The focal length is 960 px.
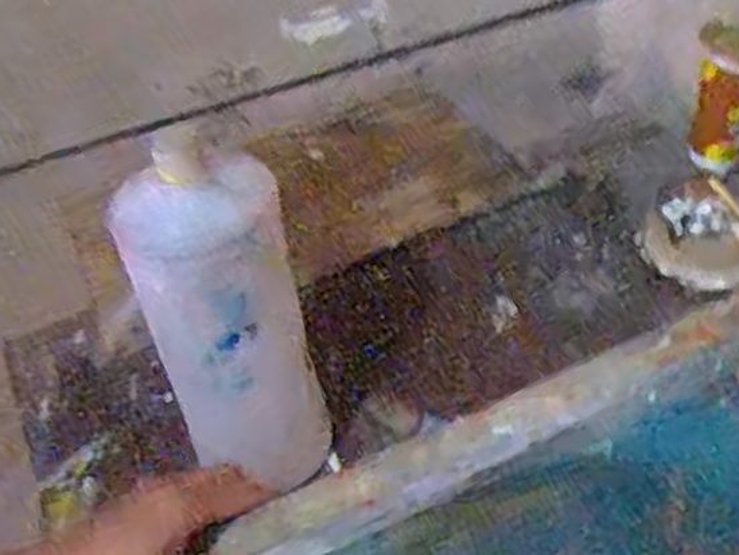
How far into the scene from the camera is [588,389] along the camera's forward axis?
579 mm

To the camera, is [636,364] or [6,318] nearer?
[636,364]

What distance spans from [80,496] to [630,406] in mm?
350

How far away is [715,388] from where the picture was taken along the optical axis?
58.4 centimetres

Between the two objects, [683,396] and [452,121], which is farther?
[452,121]

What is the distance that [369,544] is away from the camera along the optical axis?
0.54 m

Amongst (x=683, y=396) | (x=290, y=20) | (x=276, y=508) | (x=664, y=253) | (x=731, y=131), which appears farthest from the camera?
(x=290, y=20)

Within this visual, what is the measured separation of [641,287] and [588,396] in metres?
0.14

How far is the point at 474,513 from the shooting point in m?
0.55

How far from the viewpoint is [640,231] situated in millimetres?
686

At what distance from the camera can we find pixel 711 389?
0.58 meters

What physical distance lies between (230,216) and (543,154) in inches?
15.72

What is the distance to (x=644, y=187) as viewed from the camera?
2.541ft

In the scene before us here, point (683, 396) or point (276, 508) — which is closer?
point (276, 508)

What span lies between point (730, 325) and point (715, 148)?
219mm

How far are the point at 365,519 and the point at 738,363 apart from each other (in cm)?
25.0

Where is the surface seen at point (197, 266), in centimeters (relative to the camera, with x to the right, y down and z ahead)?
(-8.2, -0.5, 46.1)

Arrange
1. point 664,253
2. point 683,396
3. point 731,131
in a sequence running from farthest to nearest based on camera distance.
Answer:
point 731,131, point 664,253, point 683,396

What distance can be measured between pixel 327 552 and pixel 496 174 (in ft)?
1.22

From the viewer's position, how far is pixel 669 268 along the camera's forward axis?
0.67 meters

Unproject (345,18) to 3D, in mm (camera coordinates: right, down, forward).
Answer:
(-22, -232, 862)

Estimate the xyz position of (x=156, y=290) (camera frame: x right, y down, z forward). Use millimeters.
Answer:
(-104, 6, 478)

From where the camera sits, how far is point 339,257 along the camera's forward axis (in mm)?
720
